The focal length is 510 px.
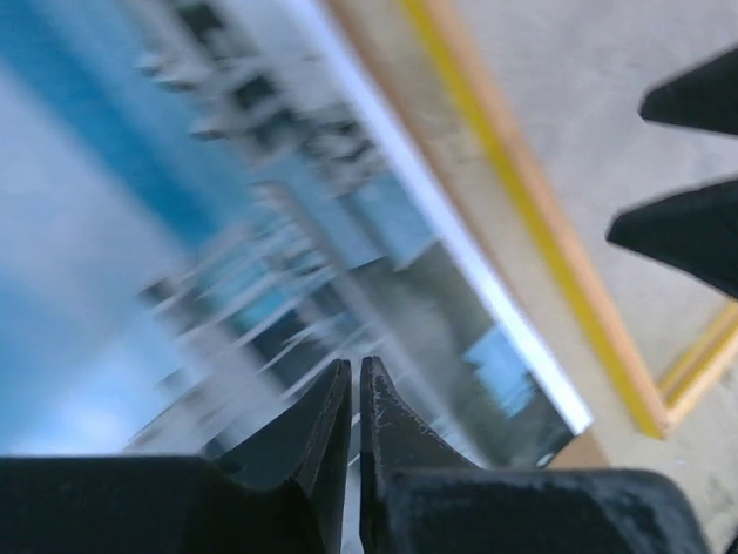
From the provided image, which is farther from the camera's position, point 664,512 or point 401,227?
point 401,227

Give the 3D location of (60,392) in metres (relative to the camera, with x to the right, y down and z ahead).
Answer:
(-0.138, 0.052, 0.227)

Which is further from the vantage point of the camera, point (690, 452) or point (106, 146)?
point (690, 452)

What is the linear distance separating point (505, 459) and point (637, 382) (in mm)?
110

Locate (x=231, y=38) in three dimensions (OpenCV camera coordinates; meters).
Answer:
(-0.066, -0.116, 0.246)

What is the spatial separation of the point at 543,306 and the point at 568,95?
138 mm

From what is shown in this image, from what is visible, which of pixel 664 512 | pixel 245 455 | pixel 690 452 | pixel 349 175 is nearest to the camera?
pixel 664 512

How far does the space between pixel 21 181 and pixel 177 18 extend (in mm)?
102

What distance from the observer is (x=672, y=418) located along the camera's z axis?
1.128 feet

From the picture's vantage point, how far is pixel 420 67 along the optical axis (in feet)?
0.933

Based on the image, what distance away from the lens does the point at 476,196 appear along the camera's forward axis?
30.0cm

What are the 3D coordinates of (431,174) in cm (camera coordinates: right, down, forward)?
(3.5, -5.8, 28.6)

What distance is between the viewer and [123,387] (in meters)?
0.235

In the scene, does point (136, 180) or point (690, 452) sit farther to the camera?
point (690, 452)

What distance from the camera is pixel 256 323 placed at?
0.254m

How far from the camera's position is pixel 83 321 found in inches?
9.00

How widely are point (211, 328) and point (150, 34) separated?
0.457 feet

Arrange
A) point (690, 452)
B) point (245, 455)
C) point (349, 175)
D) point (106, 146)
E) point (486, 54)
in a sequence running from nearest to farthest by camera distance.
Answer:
1. point (245, 455)
2. point (106, 146)
3. point (349, 175)
4. point (486, 54)
5. point (690, 452)

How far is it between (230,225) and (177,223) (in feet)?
0.079

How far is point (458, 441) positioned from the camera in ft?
0.974

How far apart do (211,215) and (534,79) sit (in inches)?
8.40

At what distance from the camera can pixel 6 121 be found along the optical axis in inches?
8.52

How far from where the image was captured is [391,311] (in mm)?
279
